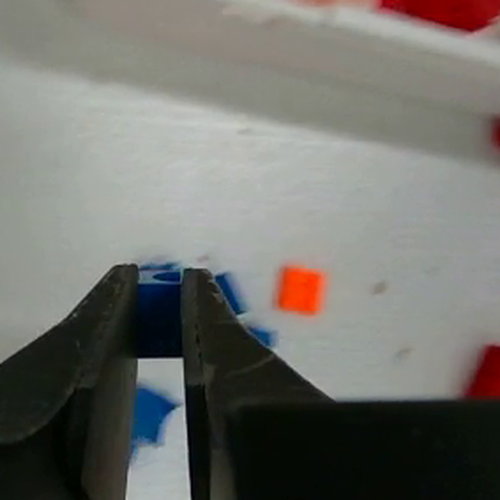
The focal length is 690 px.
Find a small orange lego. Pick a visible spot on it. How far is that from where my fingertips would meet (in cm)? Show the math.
Where the fingertips would meet: pixel (171, 283), depth ≈ 14.9 cm
Small orange lego: pixel (303, 285), depth ≈ 25.5 cm
Forward = object depth - fingertip depth = 25.5 - 14.9 = 10.6 cm
Right of the fingertips ≈ 4.4 cm
Down from the fingertips ≈ 1.2 cm
Total distance = √(forward² + right² + down²) = √(10.6² + 4.4² + 1.2²) = 11.5 cm
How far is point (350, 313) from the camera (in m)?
0.261
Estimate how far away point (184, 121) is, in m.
0.250
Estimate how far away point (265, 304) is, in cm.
25.2
